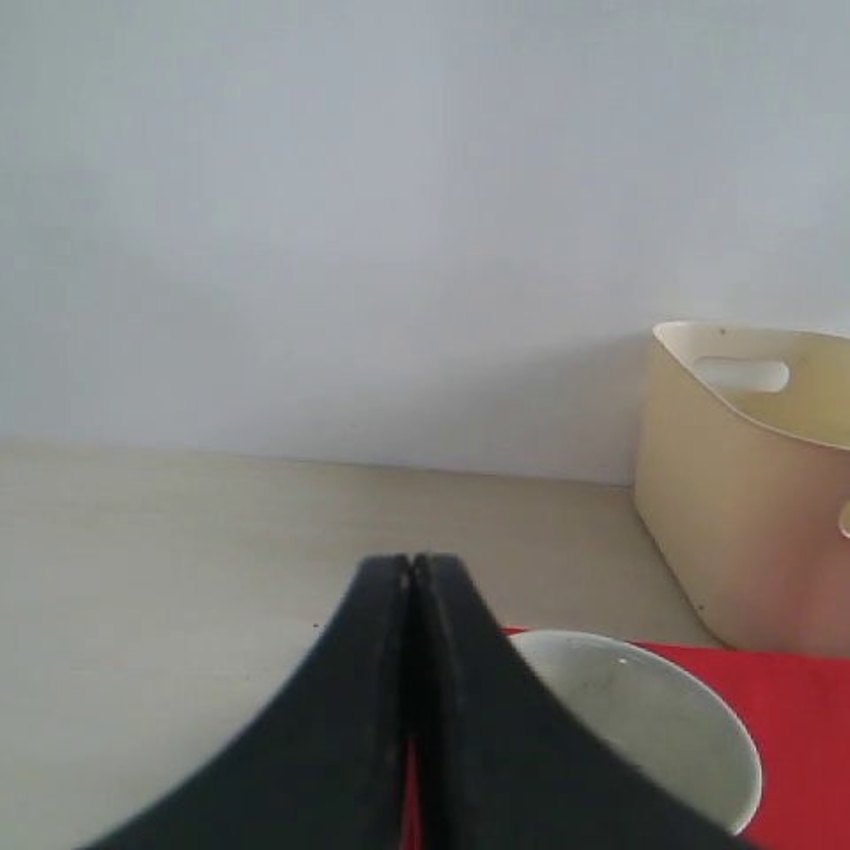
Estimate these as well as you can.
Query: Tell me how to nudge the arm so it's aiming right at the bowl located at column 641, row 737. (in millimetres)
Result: Right by 98 millimeters / down by 199 millimeters.
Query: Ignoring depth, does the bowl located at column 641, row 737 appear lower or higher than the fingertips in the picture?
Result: Lower.
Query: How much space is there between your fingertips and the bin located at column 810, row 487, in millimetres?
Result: 405 millimeters.
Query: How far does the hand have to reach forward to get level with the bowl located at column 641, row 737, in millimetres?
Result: 197 millimeters.
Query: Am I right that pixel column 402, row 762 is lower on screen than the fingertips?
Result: Yes.
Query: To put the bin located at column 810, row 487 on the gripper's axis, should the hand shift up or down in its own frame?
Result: Down.
